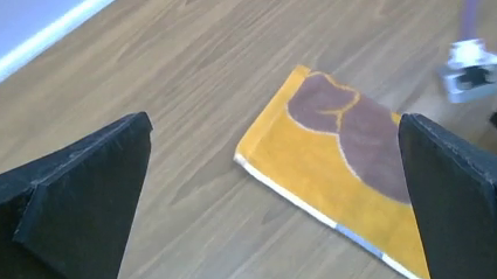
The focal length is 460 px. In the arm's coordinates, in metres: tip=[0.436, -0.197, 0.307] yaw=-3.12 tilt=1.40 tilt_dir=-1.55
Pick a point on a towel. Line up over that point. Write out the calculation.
Towel: at (301, 159)
Going straight down, the gripper lands at: (295, 252)
Offset right in the picture ~ 0.007 m
Offset up in the picture ~ 0.084 m
Picture right, in the arm's axes = (cos(yaw), sin(yaw)) = (cos(-3.12), sin(-3.12)) = (-1.000, -0.022)
Picture up, in the arm's axes = (-sin(yaw), cos(yaw)) = (0.022, -1.000)
Move = offset right * picture right + offset up * picture up = 0.007 * (-1.000, -0.022) + 0.084 * (0.022, -1.000) = (-0.005, -0.084) m
Target = tip + move = (0.436, -0.197) + (-0.005, -0.084) = (0.431, -0.281) m
Length of the move = sqrt((-0.005)**2 + (-0.084)**2) = 0.084 m
Already lined up (within 0.02 m)? 0.084 >= 0.02, so no
